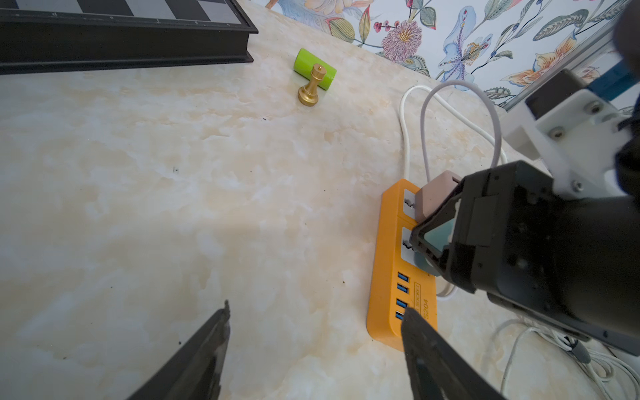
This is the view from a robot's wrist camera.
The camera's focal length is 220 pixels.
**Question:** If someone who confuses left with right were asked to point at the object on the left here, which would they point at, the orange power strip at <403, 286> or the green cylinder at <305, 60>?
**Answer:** the orange power strip

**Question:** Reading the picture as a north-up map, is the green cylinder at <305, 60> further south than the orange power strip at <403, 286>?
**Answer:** no

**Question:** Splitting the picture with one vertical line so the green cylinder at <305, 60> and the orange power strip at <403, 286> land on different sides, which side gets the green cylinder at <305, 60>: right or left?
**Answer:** left

